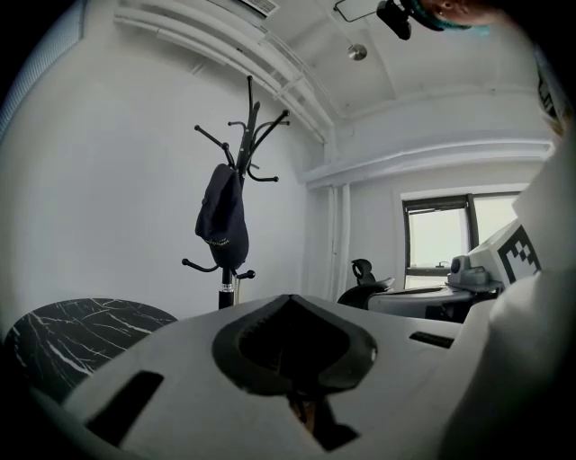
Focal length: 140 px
(1) Which object has the greater depth, the spot at column 308, row 282 or the spot at column 191, row 245? Reply in plain English.
Solution: Of the spot at column 308, row 282 and the spot at column 191, row 245, the more remote from the camera is the spot at column 308, row 282.
(2) What depth would a depth sensor at the camera report for the spot at column 335, row 192? Give it in inches. Reply in plain English.
Solution: In this image, the depth of the spot at column 335, row 192 is roughly 67.3 inches.
(3) So how far away from us is the spot at column 396, row 192 in this picture? Give it in inches. Reply in plain English.
Solution: By my estimate, the spot at column 396, row 192 is 52.9 inches from the camera.
